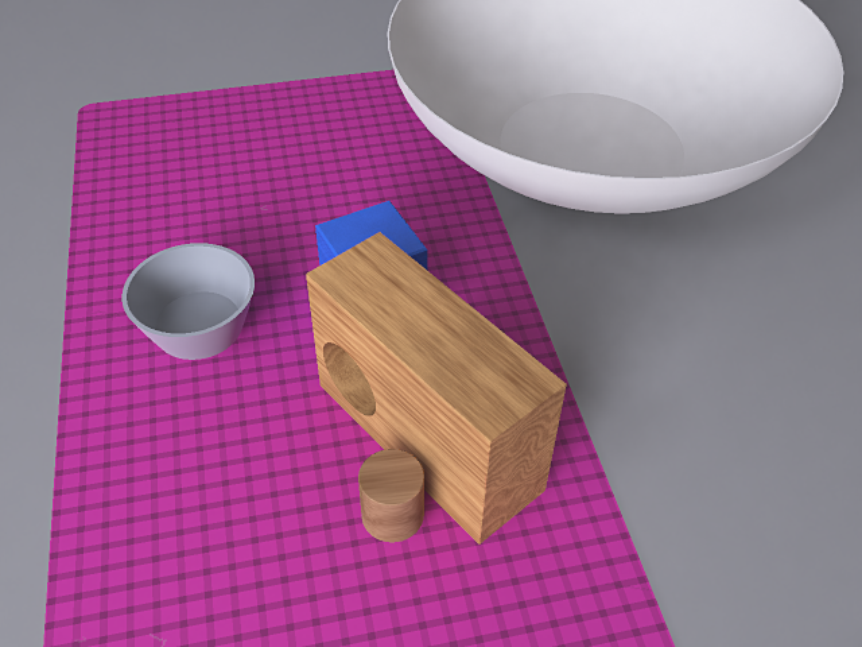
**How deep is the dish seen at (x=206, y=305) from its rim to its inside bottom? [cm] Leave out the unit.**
2.6

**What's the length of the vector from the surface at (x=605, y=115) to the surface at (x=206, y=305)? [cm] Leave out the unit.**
29.5

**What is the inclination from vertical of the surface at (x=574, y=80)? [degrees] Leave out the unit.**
56

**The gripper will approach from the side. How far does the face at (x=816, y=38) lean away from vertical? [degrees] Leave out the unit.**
13

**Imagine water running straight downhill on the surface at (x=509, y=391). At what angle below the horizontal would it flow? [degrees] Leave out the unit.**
0

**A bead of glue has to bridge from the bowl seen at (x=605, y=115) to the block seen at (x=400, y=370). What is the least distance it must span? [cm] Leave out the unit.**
7.9

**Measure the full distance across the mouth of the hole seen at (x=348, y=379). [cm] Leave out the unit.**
4.0

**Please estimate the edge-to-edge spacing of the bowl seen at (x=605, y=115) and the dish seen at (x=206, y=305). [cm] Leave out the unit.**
12.2

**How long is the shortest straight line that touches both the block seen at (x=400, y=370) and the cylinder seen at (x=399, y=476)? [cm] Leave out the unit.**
0.5

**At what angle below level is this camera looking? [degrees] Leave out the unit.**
48

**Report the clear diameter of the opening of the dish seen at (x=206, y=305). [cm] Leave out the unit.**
6.2

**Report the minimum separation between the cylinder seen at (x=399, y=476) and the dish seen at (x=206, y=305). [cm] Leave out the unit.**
10.8

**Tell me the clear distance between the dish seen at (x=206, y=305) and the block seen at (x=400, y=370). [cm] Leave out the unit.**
4.5

